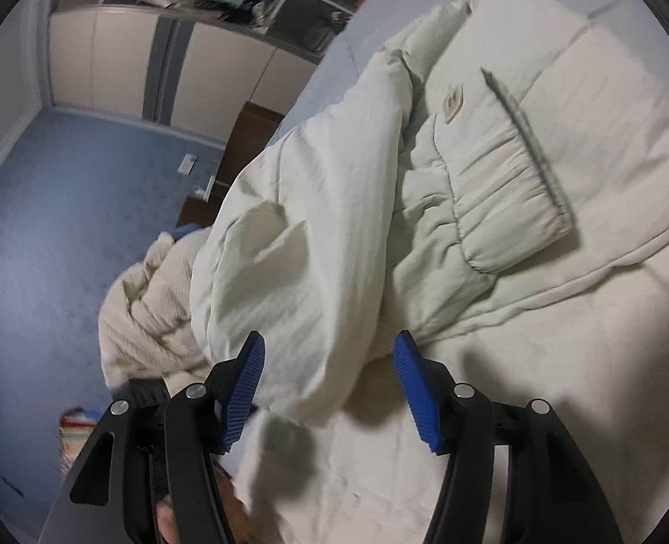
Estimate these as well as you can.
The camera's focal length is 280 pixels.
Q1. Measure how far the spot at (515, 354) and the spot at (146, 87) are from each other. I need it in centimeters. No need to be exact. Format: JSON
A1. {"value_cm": 208}

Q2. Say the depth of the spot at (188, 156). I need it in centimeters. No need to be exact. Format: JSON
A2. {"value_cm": 160}

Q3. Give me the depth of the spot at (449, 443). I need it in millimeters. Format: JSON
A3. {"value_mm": 60}

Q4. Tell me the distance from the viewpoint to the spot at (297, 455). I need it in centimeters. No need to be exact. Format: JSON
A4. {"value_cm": 26}

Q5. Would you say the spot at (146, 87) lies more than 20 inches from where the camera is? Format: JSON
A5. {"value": true}

